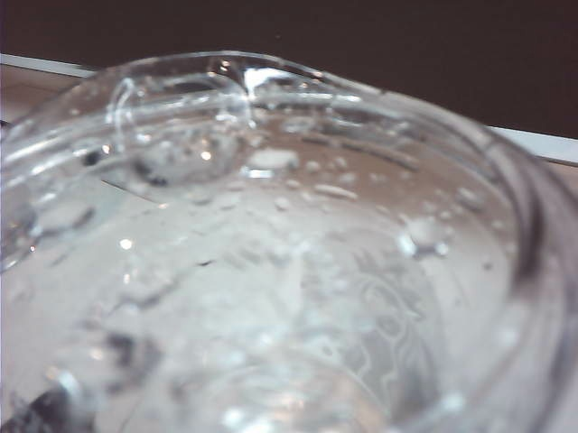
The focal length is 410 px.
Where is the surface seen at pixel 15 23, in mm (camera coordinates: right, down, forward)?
(-355, -244, 521)

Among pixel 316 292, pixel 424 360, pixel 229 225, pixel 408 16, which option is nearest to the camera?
pixel 424 360

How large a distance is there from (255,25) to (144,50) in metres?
0.149

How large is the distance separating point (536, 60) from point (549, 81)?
1.4 centimetres

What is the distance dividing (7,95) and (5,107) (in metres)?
0.055

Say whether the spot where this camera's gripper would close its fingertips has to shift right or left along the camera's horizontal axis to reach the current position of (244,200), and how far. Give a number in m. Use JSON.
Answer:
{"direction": "left", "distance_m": 0.022}

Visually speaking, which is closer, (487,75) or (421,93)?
(487,75)

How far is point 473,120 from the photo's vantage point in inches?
10.77

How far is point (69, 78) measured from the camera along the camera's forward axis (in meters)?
0.530

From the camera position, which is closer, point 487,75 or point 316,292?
point 316,292

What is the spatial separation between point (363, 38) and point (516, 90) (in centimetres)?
10.3

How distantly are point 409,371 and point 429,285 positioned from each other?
0.155ft

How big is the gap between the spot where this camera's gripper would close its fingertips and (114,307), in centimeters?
12.6

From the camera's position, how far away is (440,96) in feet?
0.905

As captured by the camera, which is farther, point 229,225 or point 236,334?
point 229,225

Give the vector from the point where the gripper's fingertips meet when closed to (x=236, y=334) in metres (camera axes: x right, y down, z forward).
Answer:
(-0.016, 0.014, 0.082)

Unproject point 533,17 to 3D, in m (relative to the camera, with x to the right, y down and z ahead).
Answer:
(0.130, -0.107, 0.223)

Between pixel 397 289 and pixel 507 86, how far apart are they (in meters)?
0.149

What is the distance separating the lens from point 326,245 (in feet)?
0.722

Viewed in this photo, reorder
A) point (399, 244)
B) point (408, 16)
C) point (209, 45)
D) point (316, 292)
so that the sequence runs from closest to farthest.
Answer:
point (316, 292) < point (399, 244) < point (408, 16) < point (209, 45)

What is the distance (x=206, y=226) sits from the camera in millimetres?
239

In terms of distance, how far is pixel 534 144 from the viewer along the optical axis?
28.0cm

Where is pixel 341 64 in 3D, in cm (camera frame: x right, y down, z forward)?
(3.5, -11.1, 30.3)

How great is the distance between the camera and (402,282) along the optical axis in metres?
0.196

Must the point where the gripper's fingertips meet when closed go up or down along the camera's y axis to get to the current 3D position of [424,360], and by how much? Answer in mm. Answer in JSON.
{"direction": "down", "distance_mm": 21}

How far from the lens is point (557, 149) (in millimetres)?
271

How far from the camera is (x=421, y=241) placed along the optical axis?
218mm
